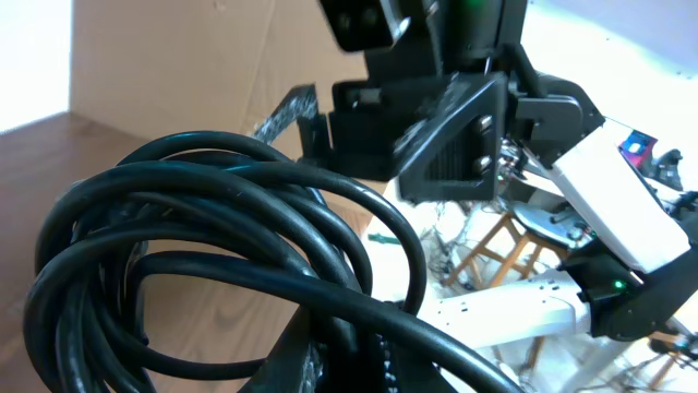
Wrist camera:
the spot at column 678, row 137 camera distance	3.513 meters
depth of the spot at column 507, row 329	0.408 meters
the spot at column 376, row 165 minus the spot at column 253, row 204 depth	0.158 meters
